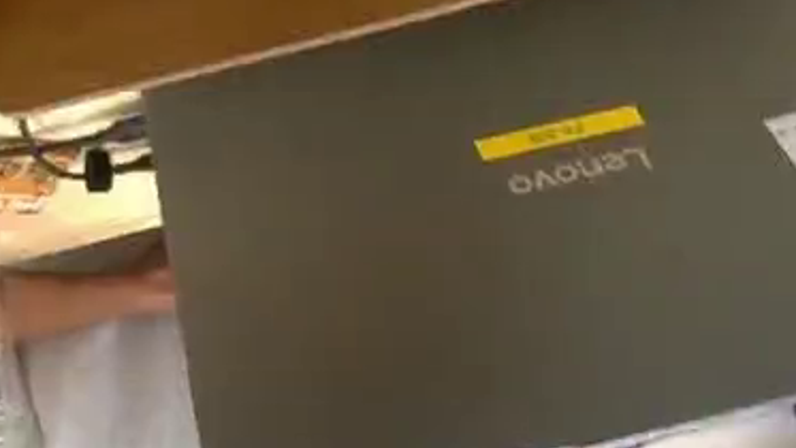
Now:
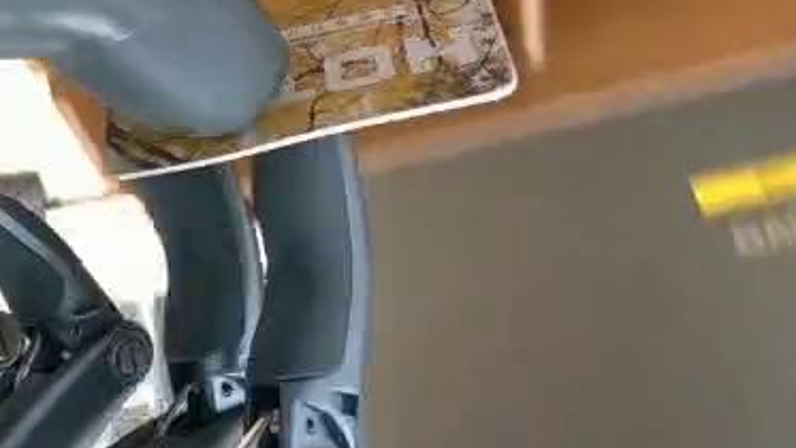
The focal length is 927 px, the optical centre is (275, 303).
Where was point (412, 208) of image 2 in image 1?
[237, 162]
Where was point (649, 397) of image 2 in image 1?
[437, 315]
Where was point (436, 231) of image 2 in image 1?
[257, 182]
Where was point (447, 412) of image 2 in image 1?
[263, 334]
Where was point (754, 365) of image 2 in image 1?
[523, 286]
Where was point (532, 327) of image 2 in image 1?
[339, 260]
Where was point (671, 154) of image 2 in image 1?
[460, 117]
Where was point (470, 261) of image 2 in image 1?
[287, 207]
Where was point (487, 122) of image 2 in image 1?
[271, 32]
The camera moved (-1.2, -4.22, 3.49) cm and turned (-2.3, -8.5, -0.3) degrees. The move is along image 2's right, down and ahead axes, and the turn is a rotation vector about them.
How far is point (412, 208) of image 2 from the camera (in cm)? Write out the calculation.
Same point in image 1: (237, 162)
Lens distortion: small
Corrected for the turn = (237, 162) rotated by (2.3, 8.5, 0.3) degrees = (376, 123)
Parallax in y = 123 - 208 = -85 px
Pixels from centre = 123 - 303 = -180 px
Depth = (focal length × move down - pixels from centre × move ahead) / parallax = (927 × (-4.22) - (-180) × 3.49) / (-85) = (-3911.94 - (-628.2)) / (-85) = -3283.74 / (-85) = 38.6 cm
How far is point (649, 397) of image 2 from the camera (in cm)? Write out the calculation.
Same point in image 1: (437, 315)
Lens distortion: small
Corrected for the turn = (437, 315) rotated by (2.3, 8.5, 0.3) degrees = (584, 279)
Parallax in y = 279 - 397 = -118 px
Pixels from centre = 279 - 303 = -24 px
Depth = (focal length × move down - pixels from centre × move ahead) / parallax = (927 × (-4.22) - (-24) × 3.49) / (-118) = (-3911.94 - (-83.76)) / (-118) = -3828.18 / (-118) = 32.4 cm
